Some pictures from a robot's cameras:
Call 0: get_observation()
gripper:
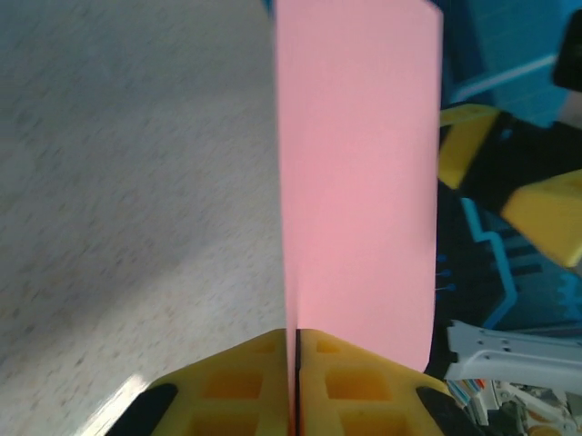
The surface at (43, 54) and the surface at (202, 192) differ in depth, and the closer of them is the surface at (43, 54).
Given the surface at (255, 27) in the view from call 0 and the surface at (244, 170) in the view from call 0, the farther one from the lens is the surface at (255, 27) in the view from call 0.
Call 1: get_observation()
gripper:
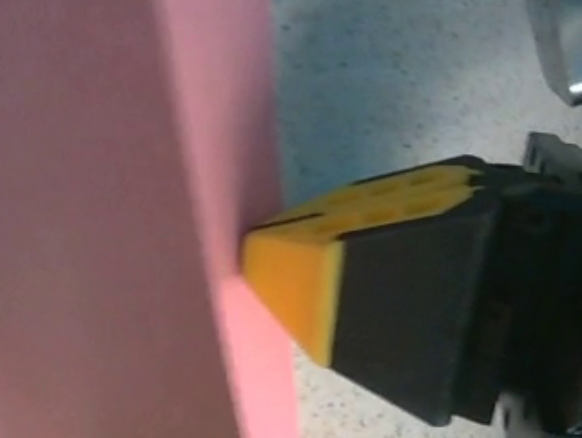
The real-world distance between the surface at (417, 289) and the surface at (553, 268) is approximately 32 millimeters.
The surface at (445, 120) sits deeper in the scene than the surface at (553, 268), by 128 millimeters.
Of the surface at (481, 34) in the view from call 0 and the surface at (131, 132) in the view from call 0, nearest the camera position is the surface at (131, 132) in the view from call 0.
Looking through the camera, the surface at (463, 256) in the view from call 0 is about 722 millimeters away.
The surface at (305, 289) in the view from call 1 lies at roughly 179 millimeters from the camera.
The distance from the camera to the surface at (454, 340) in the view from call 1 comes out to 171 millimeters.
